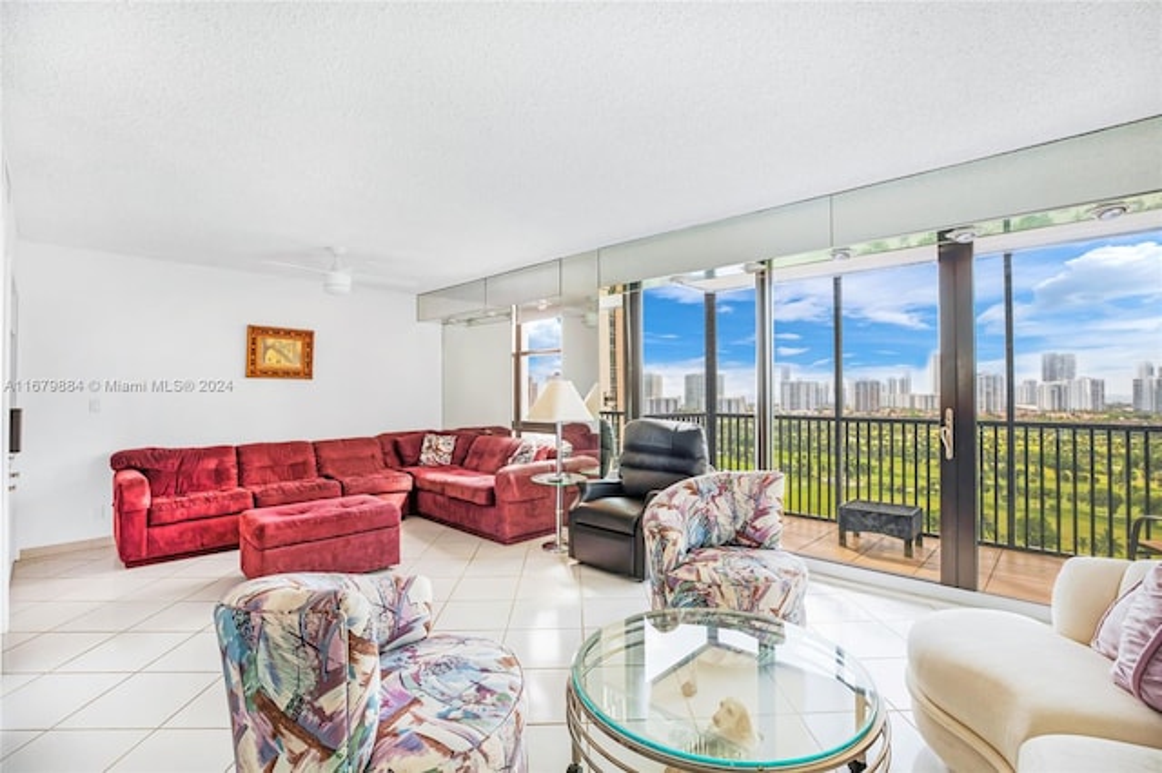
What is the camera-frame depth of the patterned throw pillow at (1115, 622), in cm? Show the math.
Edges: (1138, 580), (1110, 659)
Real size parallel to the image plane ~ 26.1 cm
Apparent size = sqrt((1138 - 1110)**2 + (659 - 580)**2) = 84 px
Focal length ~ 540 px
Depth = focal length * real size / apparent size = 540 * 26.1 / 84 = 167.8 cm
